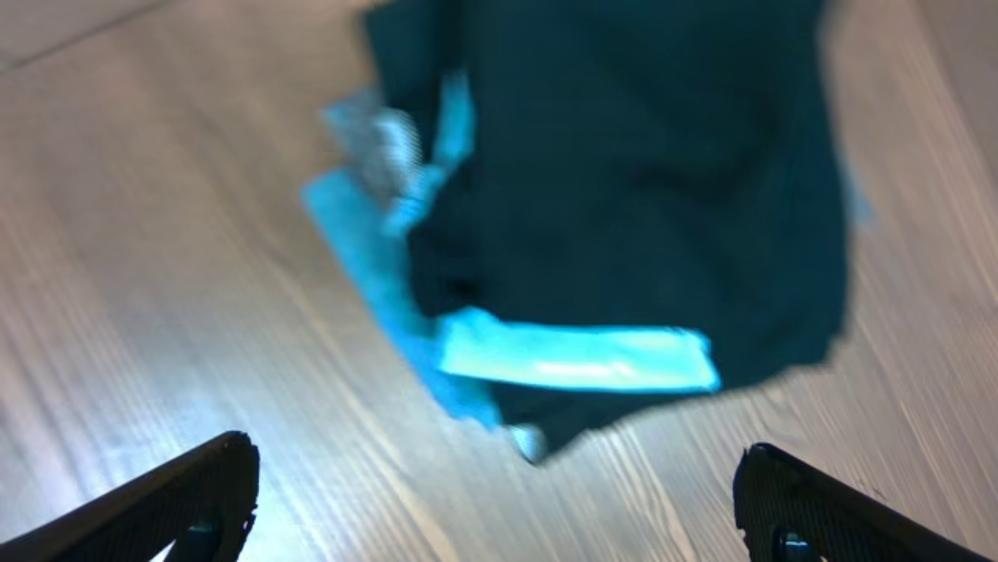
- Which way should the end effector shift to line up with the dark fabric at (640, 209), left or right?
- right
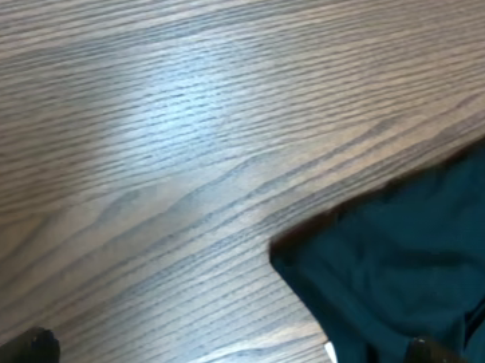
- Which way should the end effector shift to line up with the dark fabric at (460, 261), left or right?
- right
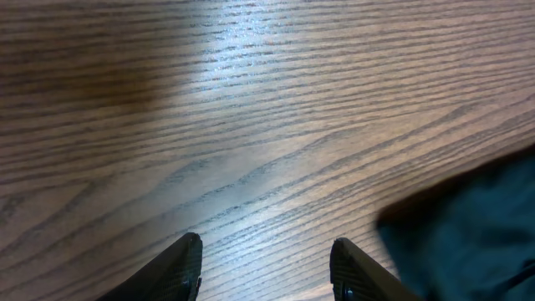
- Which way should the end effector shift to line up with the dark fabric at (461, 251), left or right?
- right
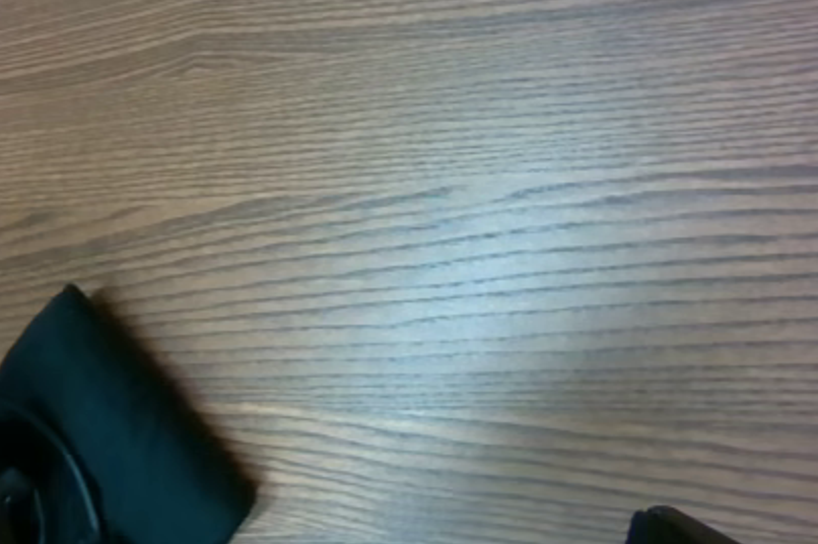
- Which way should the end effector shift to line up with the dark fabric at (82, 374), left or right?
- left
